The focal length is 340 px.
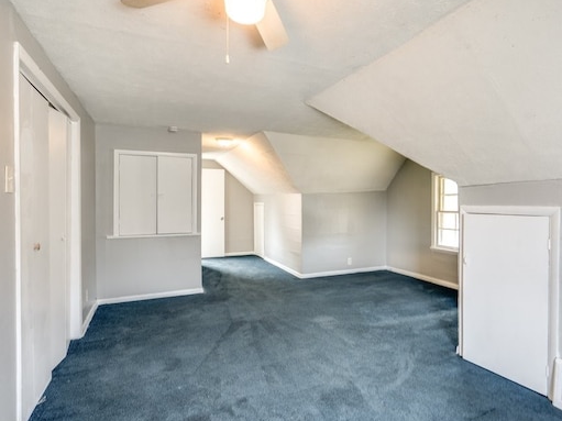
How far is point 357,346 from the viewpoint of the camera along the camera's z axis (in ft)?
10.1

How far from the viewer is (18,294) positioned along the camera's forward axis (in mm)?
1801

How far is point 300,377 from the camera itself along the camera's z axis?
8.37ft

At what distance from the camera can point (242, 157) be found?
21.0 ft

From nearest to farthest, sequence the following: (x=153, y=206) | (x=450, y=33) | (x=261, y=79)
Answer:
(x=450, y=33)
(x=261, y=79)
(x=153, y=206)

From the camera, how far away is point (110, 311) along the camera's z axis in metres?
4.14

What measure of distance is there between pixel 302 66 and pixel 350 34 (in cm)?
54

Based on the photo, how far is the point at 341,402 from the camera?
87.3 inches

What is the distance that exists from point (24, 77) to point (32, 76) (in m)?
0.05

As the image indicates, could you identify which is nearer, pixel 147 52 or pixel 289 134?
pixel 147 52

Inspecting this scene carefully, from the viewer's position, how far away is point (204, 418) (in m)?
2.11

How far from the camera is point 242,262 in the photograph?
748 centimetres

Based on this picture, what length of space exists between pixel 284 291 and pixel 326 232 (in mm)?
1526

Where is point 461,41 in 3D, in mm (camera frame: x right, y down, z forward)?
(1000, -938, 1825)

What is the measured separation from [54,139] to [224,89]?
147 centimetres

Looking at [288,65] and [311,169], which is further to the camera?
[311,169]

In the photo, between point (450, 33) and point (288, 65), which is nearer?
point (450, 33)

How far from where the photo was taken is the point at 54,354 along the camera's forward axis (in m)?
2.75

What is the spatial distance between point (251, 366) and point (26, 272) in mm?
1685

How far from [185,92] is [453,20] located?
7.49ft

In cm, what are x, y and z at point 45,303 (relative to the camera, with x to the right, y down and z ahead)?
(-167, 67, 251)

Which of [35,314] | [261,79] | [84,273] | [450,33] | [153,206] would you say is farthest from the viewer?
[153,206]

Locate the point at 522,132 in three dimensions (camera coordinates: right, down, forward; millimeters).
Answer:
(1504, -485, 2025)
